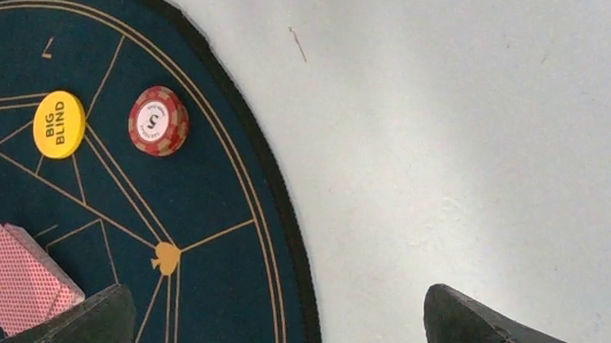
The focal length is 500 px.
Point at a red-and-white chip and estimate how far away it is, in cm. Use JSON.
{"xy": [157, 116], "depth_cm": 31.7}
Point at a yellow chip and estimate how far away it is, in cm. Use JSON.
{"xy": [60, 116], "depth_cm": 36.6}
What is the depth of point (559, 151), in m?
0.235
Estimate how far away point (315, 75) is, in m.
0.290
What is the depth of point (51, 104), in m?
0.370
